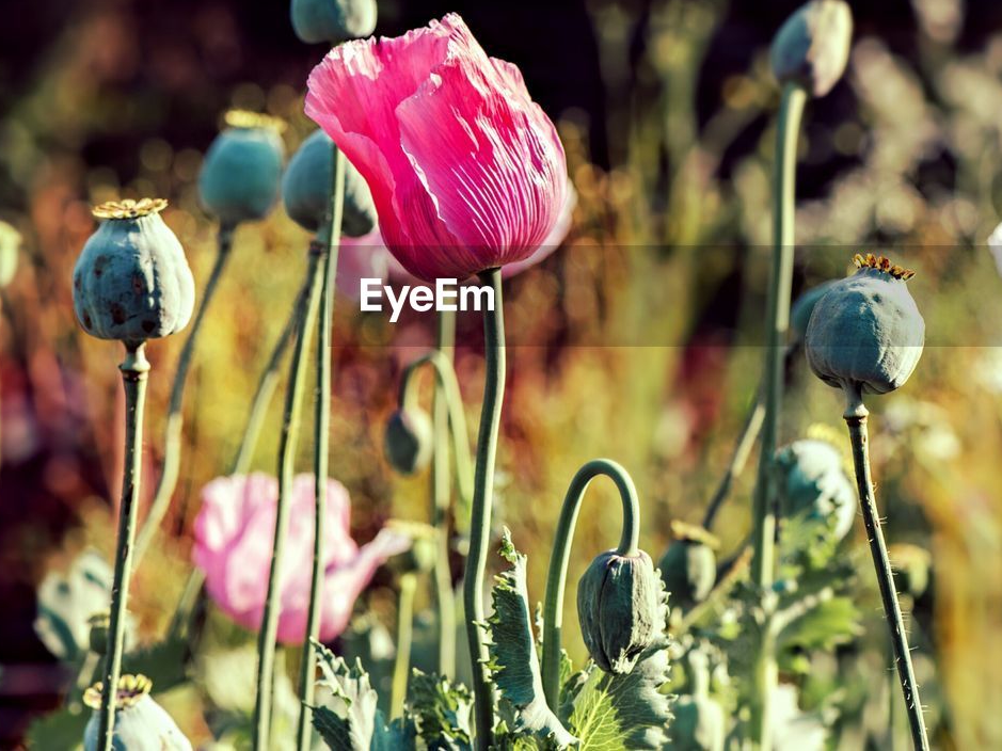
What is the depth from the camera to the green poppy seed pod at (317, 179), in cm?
126.0
